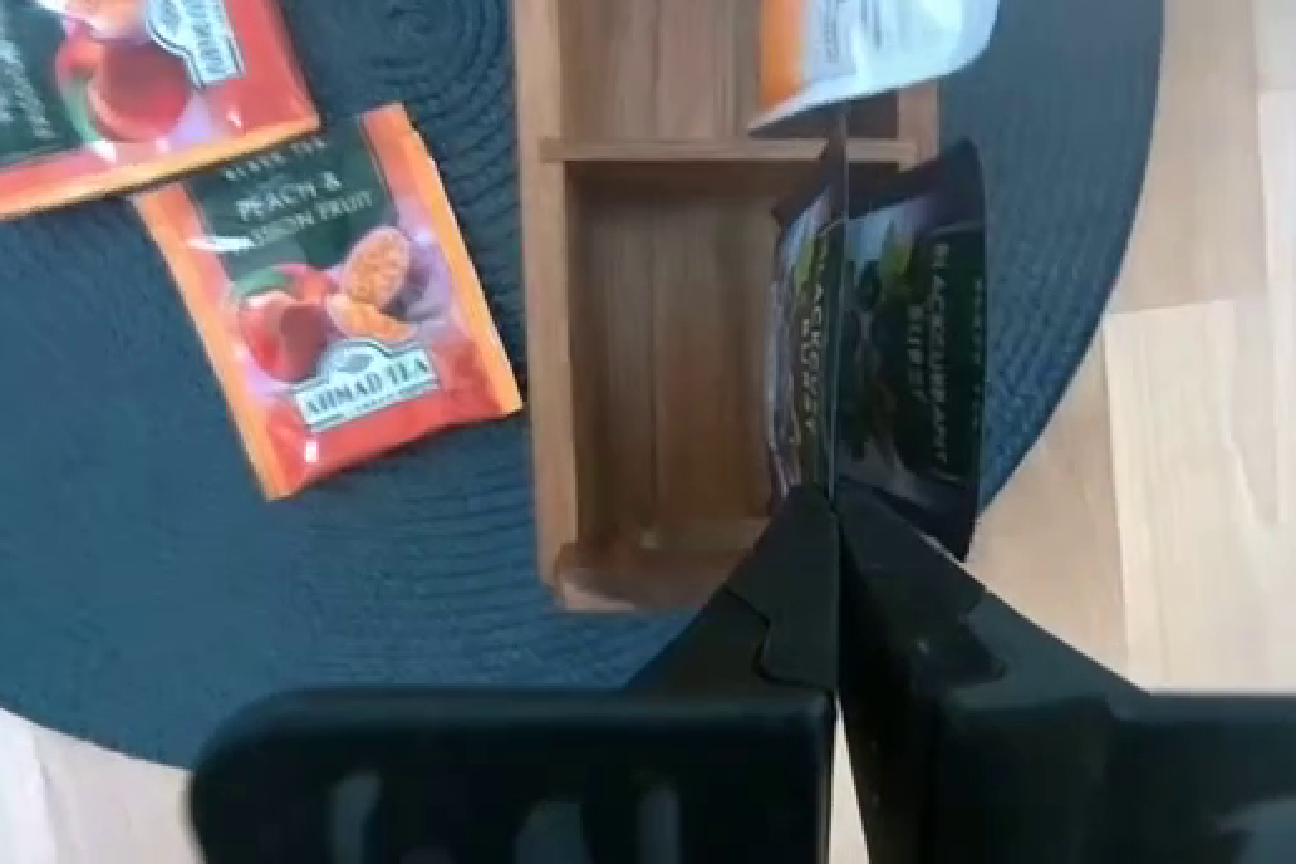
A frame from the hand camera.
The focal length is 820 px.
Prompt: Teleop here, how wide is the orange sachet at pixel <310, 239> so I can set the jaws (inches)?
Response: Just about 2.5 inches.

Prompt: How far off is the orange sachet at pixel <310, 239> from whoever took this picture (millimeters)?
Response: About 188 millimeters from the camera.

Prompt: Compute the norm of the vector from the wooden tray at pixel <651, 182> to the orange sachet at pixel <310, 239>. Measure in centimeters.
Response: Roughly 8.3 centimeters in a straight line.

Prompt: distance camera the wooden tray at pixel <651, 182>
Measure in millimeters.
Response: It's about 172 millimeters away.

